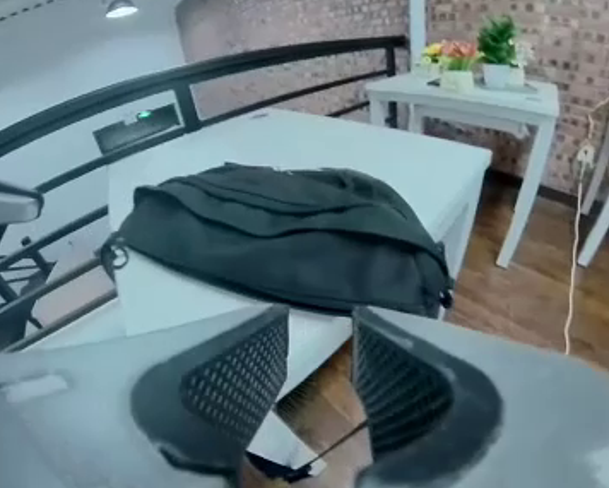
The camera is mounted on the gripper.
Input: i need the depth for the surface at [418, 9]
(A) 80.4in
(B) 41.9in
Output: (B) 41.9in
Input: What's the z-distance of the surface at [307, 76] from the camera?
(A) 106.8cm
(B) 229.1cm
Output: (B) 229.1cm
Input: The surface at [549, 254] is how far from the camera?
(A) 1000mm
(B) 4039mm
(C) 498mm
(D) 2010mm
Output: (A) 1000mm
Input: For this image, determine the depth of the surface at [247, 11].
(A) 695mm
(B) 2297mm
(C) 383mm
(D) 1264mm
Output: (B) 2297mm
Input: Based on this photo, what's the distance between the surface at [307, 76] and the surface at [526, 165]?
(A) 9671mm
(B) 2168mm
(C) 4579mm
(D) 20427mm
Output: (B) 2168mm
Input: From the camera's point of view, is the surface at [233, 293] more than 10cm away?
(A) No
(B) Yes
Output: (B) Yes
